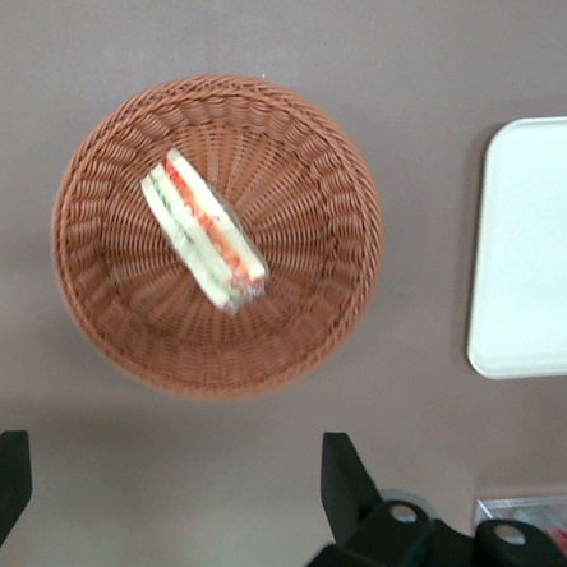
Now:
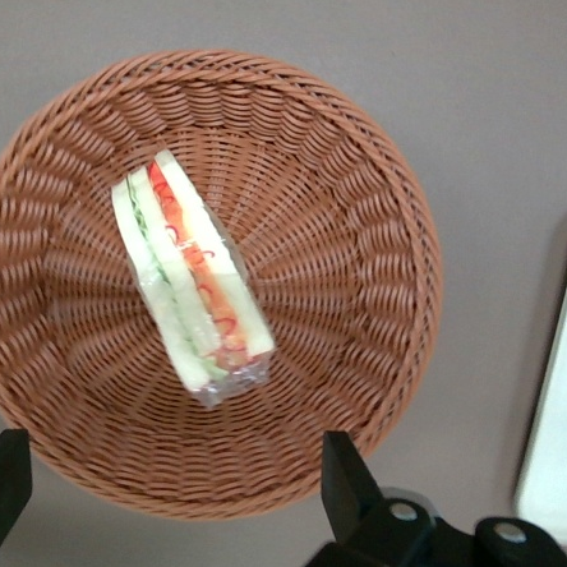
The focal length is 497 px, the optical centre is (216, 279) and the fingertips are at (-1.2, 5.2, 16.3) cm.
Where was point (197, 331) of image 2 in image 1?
[216, 269]
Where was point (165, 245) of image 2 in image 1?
[186, 217]
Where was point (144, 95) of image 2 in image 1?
[152, 114]
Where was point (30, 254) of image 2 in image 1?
[92, 237]
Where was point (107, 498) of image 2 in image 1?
[176, 393]
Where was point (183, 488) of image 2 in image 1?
[225, 377]
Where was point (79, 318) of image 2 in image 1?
[133, 275]
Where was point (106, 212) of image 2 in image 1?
[139, 198]
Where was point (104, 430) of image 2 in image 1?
[165, 348]
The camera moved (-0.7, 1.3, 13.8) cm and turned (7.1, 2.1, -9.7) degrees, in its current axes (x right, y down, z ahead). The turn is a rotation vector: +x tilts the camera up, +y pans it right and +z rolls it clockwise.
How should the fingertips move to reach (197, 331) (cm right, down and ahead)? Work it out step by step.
Same point in image 1: (216, 269)
Lens distortion: small
Without the rotation = (216, 269) rotated by (-7.1, -2.1, 9.7) degrees = (194, 329)
Disparity in x = 194 - 197 = -3 px, too small to triangulate
Estimated depth ≈ 23.4 cm
Right of the camera = (x - centre x) · depth / focal length = (197 - 216) · 23.4 / 497 = -0.9 cm
Down from the camera = (y - centre y) · depth / focal length = (331 - 279) · 23.4 / 497 = 2.4 cm
From the fingertips = (right, down, depth) - fingertips = (-0.9, 2.4, 23.4) - (-1.2, 5.2, 16.3) = (0.3, -2.8, 7.1) cm
If I closed now, would that point be between the fingertips? no
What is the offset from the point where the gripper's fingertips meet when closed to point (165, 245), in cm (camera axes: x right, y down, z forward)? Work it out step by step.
Same point in image 1: (186, 217)
Lens distortion: small
Without the rotation = (186, 217) rotated by (-7.1, -2.1, 9.7) degrees = (174, 273)
Disparity in y = 273 - 245 = 28 px
Pixels from centre = 273 - 279 = -6 px
Depth = (focal length · move down - pixels from centre · move ahead) / disparity = (497 · 1.3 - (-6) · 13.8) / 28 = (646.1 - (-82.8)) / 28 = 728.9 / 28 = 26.0 cm
Right of the camera = (x - centre x) · depth / focal length = (165 - 216) · 26.0 / 497 = -2.7 cm
Down from the camera = (y - centre y) · depth / focal length = (245 - 279) · 26.0 / 497 = -1.8 cm
From the fingertips = (right, down, depth) - fingertips = (-2.7, -1.8, 26.0) - (-1.2, 5.2, 16.3) = (-1.5, -7.0, 9.7) cm
If I closed now, would that point be between the fingertips? no
